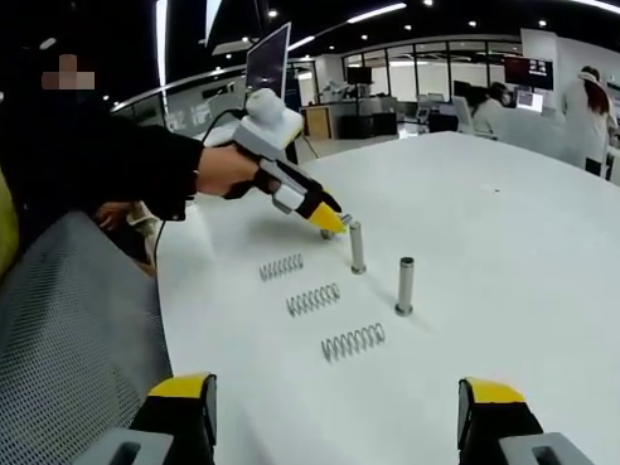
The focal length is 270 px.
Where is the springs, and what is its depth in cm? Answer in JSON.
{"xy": [313, 298], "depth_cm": 27.2}
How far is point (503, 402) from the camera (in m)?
0.06
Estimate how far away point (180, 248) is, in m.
0.41
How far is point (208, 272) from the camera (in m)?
0.34
